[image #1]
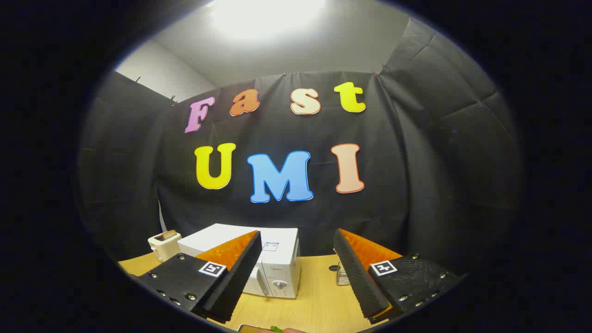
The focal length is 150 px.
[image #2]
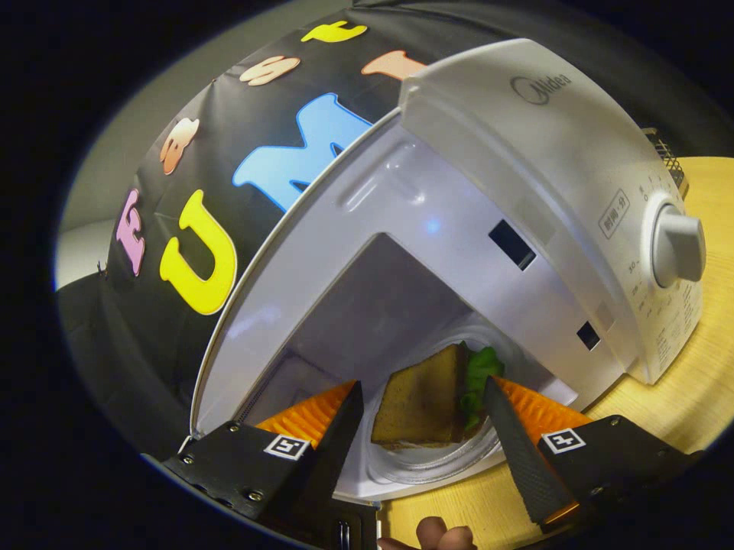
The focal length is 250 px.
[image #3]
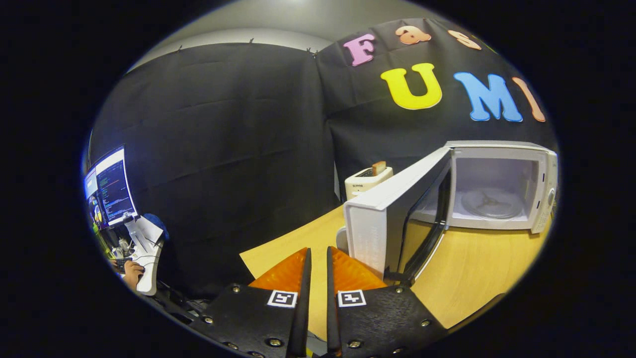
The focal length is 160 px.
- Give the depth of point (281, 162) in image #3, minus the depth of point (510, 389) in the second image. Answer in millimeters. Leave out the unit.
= 803
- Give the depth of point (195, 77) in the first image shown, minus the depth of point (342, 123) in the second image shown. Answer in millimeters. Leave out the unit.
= 949
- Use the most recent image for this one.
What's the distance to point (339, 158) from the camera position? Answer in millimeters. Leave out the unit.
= 1140
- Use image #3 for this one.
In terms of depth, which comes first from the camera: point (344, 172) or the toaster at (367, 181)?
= toaster at (367, 181)
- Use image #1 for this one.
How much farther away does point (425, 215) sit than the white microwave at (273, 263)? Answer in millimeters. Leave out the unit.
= 211
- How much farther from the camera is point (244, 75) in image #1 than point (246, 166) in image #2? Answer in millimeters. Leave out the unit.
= 1269
